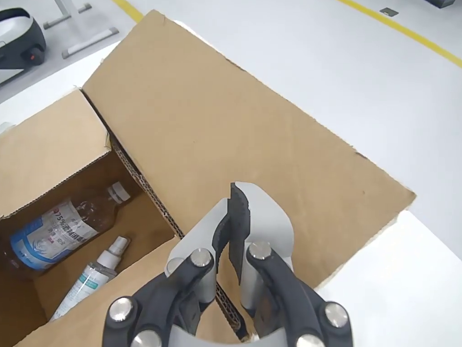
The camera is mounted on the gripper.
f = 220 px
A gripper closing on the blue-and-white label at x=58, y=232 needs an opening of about 2.4 in.
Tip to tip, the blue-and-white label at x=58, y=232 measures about 3.6 in.
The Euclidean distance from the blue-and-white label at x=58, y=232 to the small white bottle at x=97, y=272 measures 3.0 in.
